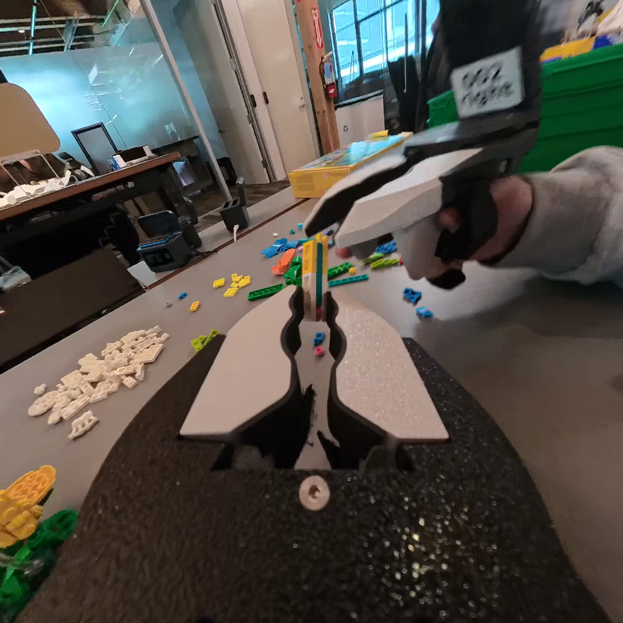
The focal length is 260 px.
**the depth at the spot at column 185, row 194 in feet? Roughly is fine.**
13

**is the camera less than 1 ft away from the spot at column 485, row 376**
yes

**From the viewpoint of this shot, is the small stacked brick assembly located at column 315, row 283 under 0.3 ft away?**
no

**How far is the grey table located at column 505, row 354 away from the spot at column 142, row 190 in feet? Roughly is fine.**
6

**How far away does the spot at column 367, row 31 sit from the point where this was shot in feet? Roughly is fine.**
14

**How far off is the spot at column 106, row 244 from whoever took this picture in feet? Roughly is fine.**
5

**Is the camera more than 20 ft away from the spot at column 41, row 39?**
no

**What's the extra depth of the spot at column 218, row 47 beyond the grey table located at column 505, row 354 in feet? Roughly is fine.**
11

